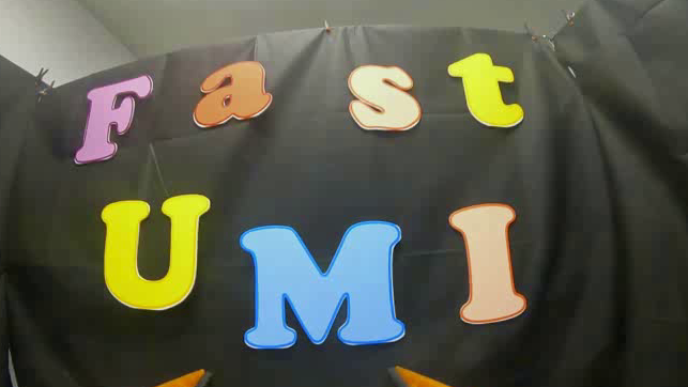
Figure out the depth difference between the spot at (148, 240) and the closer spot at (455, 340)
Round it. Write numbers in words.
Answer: eleven centimetres
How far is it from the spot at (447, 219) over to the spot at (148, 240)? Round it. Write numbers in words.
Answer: seventy-three centimetres
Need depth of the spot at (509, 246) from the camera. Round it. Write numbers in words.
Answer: seventy-three centimetres
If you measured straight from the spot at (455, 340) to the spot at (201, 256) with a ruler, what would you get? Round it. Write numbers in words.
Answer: sixty-one centimetres
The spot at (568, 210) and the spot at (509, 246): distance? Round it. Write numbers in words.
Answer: twenty-one centimetres
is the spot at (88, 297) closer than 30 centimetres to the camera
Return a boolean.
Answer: false
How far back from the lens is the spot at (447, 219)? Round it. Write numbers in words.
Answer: seventy-six centimetres
